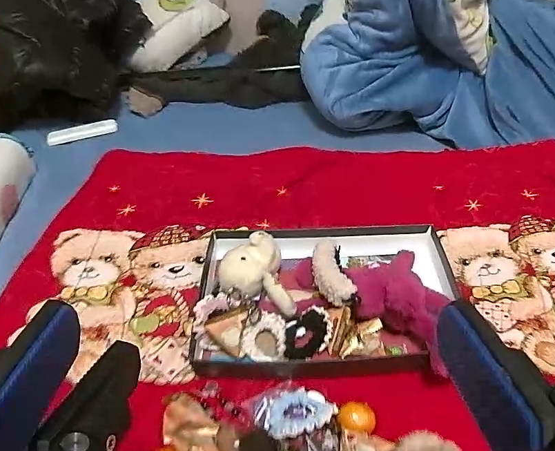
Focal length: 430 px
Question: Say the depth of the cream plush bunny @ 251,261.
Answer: 0.481 m

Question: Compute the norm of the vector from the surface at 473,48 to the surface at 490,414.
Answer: 0.858 m

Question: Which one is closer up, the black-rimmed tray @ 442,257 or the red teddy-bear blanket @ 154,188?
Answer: The black-rimmed tray

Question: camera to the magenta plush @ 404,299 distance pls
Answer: 0.427 m

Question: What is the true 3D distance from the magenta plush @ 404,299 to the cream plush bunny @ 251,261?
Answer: 0.174 m

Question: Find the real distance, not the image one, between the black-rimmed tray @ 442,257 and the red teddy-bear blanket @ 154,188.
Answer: 0.474 m

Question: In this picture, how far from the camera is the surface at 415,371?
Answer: 0.441 m

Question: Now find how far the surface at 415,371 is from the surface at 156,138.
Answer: 0.698 m

